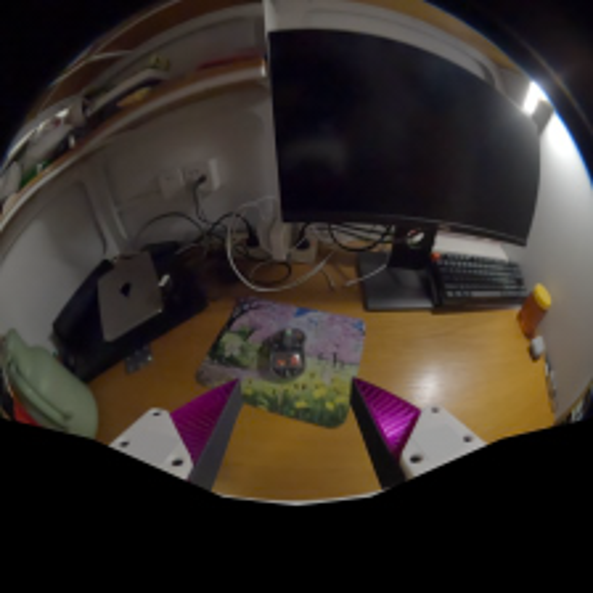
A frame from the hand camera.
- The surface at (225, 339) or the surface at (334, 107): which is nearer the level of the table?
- The surface at (225, 339).
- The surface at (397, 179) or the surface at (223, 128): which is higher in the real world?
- The surface at (223, 128).
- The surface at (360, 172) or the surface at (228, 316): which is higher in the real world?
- The surface at (360, 172).
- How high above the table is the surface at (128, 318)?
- 1.8 in.
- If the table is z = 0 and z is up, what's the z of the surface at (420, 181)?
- 10.2 in.
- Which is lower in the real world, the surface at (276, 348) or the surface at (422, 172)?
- The surface at (276, 348).
